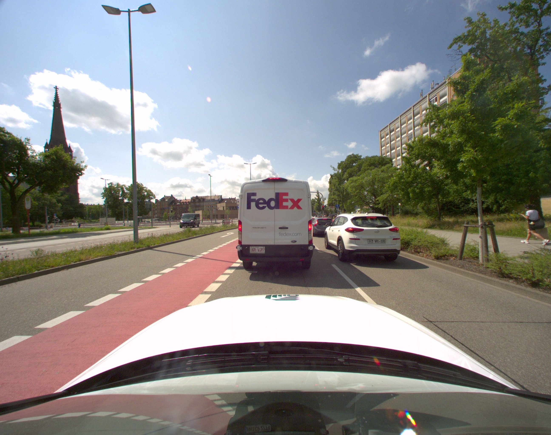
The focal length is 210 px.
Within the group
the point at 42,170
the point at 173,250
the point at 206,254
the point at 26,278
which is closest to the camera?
the point at 26,278

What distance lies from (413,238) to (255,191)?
717cm

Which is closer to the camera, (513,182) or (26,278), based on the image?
(26,278)

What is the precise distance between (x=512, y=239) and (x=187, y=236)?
17767 millimetres

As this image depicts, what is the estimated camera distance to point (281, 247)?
17.1 ft

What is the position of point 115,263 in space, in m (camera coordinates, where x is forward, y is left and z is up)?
(6.96, 5.54, -1.59)

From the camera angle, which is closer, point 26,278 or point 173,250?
point 26,278

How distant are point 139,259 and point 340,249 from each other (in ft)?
23.8

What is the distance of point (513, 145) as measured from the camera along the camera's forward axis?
5433 millimetres

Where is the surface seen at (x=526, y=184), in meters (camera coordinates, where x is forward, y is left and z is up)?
(12.63, -15.12, 1.89)

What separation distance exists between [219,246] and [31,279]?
21.3 ft

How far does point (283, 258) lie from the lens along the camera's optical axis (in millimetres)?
5179

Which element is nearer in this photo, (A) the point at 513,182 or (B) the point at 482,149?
(B) the point at 482,149

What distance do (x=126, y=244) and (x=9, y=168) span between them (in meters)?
23.0

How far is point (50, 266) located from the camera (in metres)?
6.13

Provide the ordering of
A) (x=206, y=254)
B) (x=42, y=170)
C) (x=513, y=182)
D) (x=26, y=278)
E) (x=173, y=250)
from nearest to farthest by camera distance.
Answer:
1. (x=26, y=278)
2. (x=206, y=254)
3. (x=173, y=250)
4. (x=513, y=182)
5. (x=42, y=170)

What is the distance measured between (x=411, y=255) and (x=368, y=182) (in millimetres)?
26059

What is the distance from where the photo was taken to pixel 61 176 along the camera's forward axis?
22868mm

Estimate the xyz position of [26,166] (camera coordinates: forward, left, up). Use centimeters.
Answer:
(2146, 2633, 508)

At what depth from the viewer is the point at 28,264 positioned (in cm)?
586

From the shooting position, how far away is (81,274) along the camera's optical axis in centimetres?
563

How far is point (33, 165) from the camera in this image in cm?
2153

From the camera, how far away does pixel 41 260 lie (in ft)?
19.9
